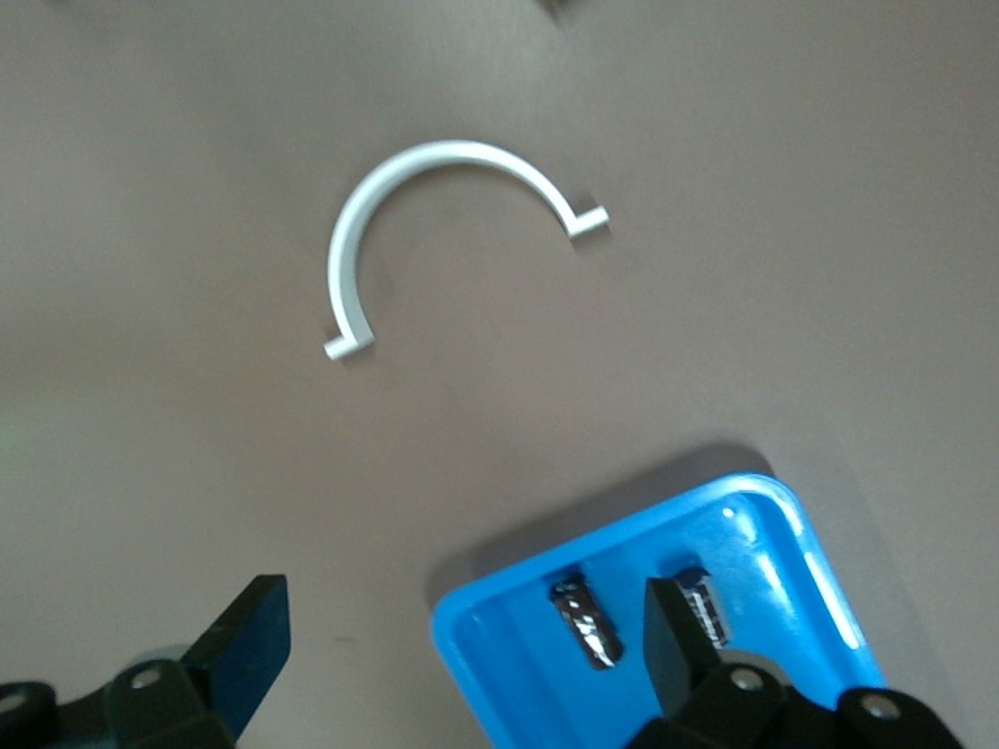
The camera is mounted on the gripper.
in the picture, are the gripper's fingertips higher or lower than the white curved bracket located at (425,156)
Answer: lower
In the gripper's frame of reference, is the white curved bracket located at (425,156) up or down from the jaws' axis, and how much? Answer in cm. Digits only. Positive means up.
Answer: 18.0
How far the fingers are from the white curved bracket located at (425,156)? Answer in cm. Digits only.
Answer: 28.4
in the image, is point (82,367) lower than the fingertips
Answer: no
